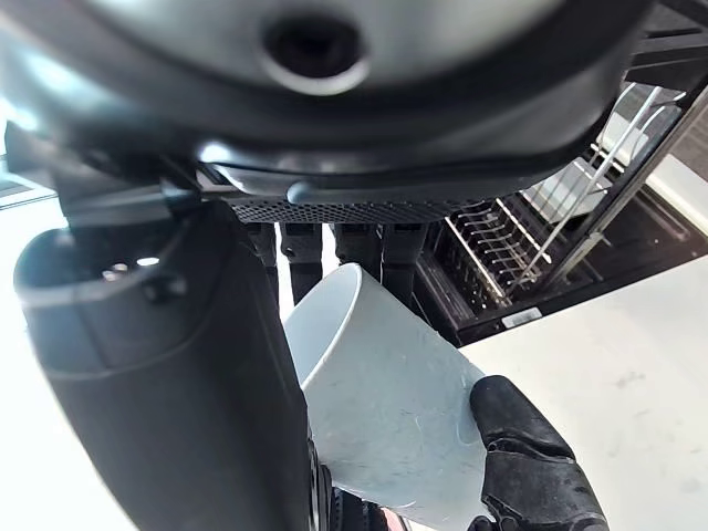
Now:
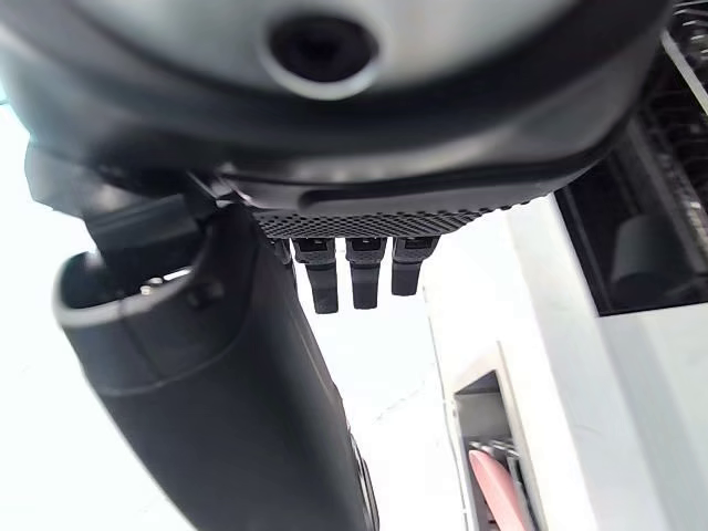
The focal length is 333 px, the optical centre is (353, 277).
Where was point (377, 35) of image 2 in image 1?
moved
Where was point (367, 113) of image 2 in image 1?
on the gripper
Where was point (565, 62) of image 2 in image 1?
on the gripper
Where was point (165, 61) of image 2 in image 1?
on the gripper
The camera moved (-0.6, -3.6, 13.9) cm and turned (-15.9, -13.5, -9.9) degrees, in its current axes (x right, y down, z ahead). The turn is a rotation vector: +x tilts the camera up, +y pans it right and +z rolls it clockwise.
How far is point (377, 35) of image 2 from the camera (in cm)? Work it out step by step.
Same point in image 1: it moved, so can't triangulate
Estimated depth ≈ 4.1 cm
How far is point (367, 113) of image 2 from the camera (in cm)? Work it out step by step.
Same point in image 1: it moves with the camera, so can't triangulate
Estimated depth ≈ 4.8 cm
